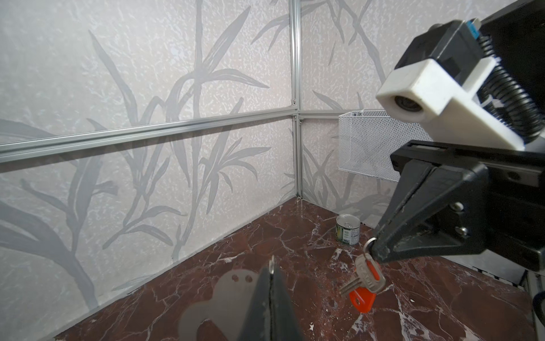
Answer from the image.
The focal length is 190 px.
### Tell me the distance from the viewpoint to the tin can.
Around 62.1 centimeters.

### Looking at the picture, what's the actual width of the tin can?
Around 7.0 centimeters.

